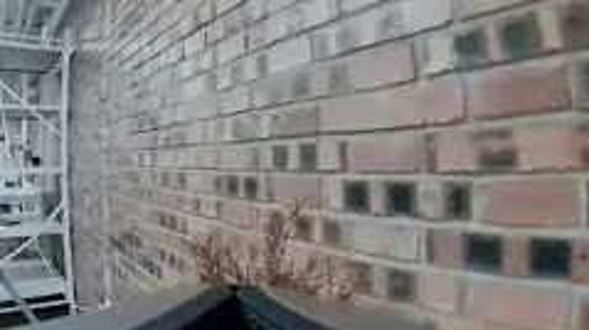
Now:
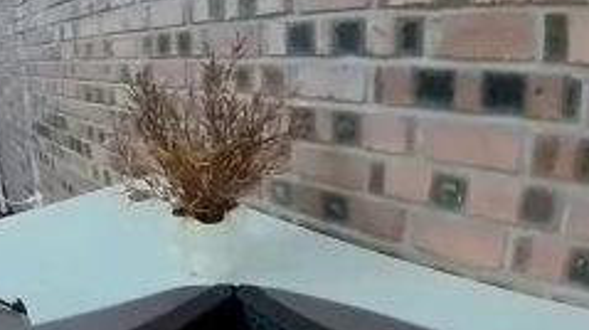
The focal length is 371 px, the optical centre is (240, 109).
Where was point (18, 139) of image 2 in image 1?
[93, 247]
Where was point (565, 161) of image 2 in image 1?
out of view
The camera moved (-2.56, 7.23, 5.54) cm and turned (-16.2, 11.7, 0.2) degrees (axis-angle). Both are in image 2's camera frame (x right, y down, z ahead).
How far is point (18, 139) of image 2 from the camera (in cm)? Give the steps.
Match in image 1: (93, 247)
Lens distortion: too large to triangulate
Depth by eye ≈ 165.6 cm
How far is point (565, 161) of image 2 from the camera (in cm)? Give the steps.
Match in image 1: out of view, so can't triangulate
Depth by eye ≈ 30.9 cm
